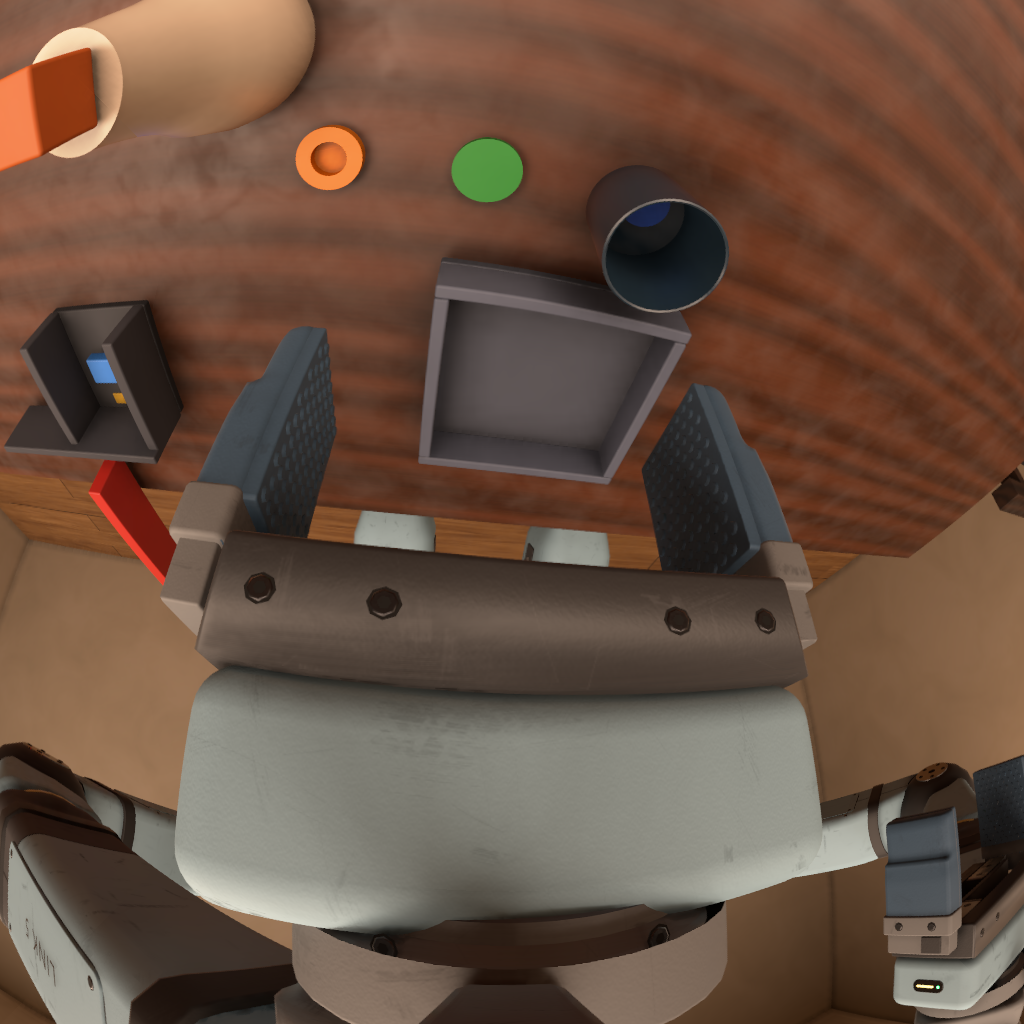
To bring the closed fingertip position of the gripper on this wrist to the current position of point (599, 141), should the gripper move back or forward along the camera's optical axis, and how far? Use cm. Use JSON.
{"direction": "forward", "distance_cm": 10.5}

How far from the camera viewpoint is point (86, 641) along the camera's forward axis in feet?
6.161

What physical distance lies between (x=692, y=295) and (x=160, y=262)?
387mm

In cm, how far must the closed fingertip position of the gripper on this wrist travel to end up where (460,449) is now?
30.6

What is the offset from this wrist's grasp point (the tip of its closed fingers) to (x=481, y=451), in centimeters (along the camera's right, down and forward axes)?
(-2.6, -2.5, 30.6)

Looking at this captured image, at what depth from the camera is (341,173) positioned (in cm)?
23.7

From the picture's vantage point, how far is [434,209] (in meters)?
0.272

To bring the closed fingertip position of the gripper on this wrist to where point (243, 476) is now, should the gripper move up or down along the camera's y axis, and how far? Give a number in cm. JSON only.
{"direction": "down", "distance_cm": 2.3}

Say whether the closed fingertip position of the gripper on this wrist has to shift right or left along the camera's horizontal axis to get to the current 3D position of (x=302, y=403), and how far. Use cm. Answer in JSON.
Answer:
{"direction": "left", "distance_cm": 4.3}

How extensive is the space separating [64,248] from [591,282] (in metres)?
0.440

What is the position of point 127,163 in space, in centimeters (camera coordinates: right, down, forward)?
(-26.9, -24.4, 19.7)

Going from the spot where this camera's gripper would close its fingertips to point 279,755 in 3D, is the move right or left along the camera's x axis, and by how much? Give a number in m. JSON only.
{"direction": "left", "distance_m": 0.026}

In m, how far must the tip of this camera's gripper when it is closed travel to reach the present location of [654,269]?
0.228

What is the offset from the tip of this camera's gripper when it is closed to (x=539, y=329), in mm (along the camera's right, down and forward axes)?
(23, -109, 221)

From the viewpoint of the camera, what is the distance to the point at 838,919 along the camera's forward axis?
5.514 ft

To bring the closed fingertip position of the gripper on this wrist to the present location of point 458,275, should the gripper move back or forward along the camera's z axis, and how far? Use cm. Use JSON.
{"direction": "forward", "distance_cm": 16.3}

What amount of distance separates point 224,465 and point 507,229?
0.925 feet

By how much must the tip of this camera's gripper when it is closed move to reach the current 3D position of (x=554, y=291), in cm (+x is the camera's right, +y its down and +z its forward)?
(3.0, -11.9, 17.3)

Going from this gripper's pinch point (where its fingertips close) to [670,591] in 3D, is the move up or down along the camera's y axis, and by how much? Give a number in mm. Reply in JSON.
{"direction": "down", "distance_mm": 42}

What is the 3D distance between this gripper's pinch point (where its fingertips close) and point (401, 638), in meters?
0.083
